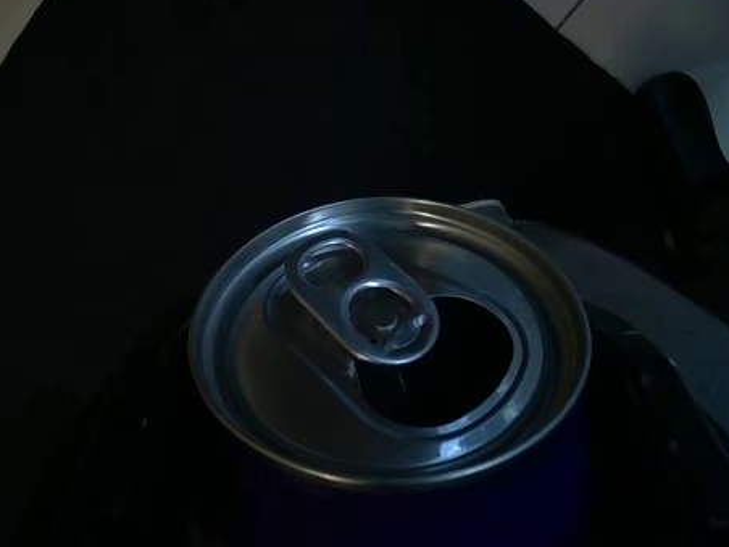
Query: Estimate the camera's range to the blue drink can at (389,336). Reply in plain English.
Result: In camera coordinates, the blue drink can at (389,336) has a depth of 78 mm.
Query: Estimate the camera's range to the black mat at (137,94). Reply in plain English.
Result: In camera coordinates, the black mat at (137,94) has a depth of 559 mm.
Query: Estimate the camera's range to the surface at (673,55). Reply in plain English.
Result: In camera coordinates, the surface at (673,55) has a depth of 603 mm.
